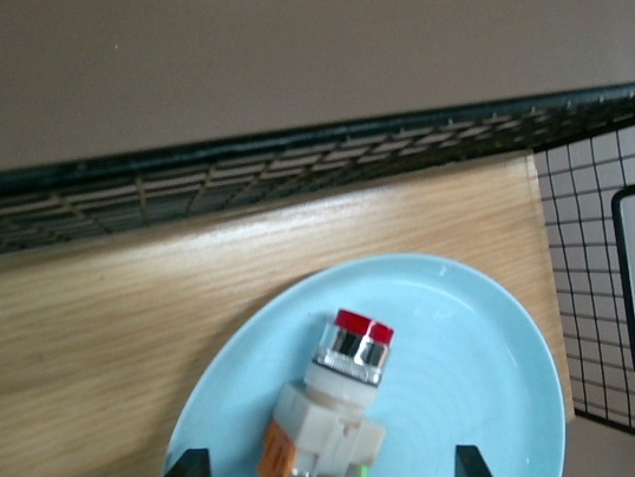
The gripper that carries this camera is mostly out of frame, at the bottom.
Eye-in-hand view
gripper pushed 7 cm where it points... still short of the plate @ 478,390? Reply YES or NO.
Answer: NO
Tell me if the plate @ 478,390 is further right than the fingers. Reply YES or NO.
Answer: YES
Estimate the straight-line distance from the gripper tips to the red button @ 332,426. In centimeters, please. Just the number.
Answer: 1.8
